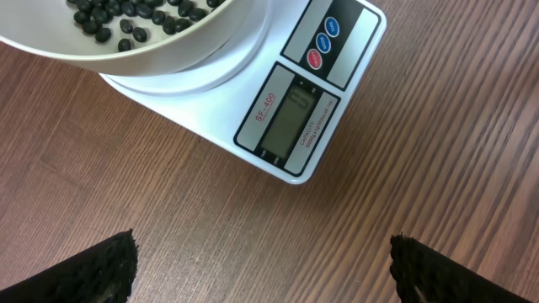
How long do you think the display is? In inches, please. Somewhere around 2.0 inches.
From this photo, how wide is the display? In inches, please. Somewhere near 0.8 inches.
